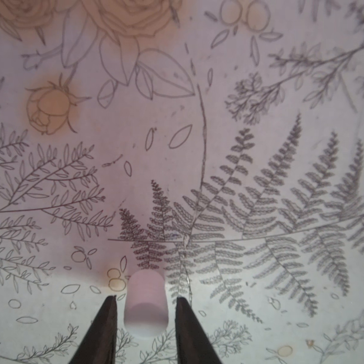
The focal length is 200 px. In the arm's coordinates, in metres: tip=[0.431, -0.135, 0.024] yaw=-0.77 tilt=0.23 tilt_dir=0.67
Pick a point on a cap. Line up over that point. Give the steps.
Cap: at (145, 310)
Where the gripper would land: (152, 304)
Offset right in the picture ≈ -0.003 m
Offset up in the picture ≈ 0.004 m
Picture right, in the arm's axes = (cos(yaw), sin(yaw)) = (cos(-0.77), sin(-0.77)) = (0.718, -0.696)
Picture up, in the arm's axes = (-sin(yaw), cos(yaw)) = (0.696, 0.718)
Move = offset right · picture right + offset up · picture up = -0.003 · (0.718, -0.696) + 0.004 · (0.696, 0.718) = (0.001, 0.005) m
New position = tip + move = (0.431, -0.135) + (0.001, 0.005) = (0.432, -0.130) m
Distance to move = √(0.001² + 0.005²) = 0.005 m
Already lined up (within 0.02 m)? 0.005 < 0.02, so yes
